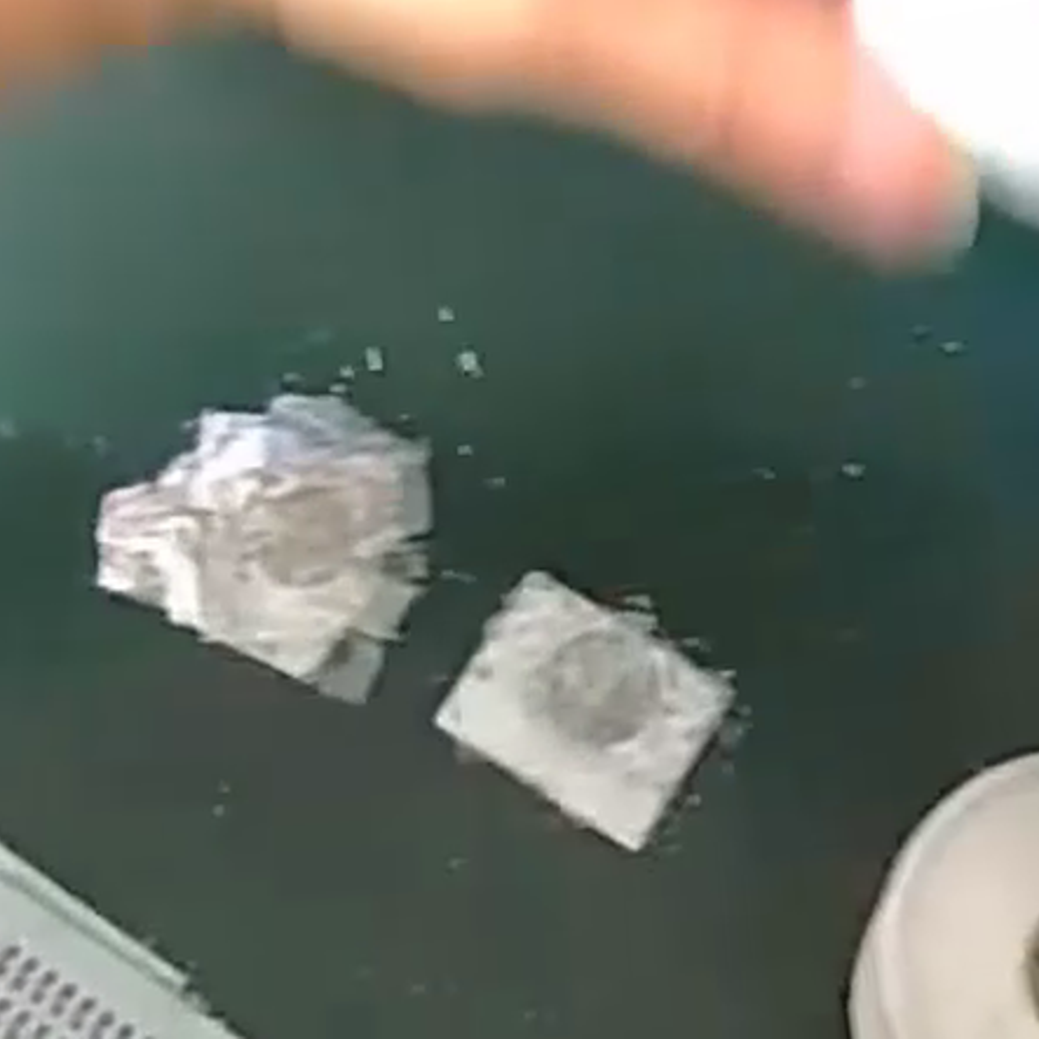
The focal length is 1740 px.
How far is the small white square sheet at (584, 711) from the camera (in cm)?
33.4
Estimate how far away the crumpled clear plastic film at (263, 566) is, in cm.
35.4
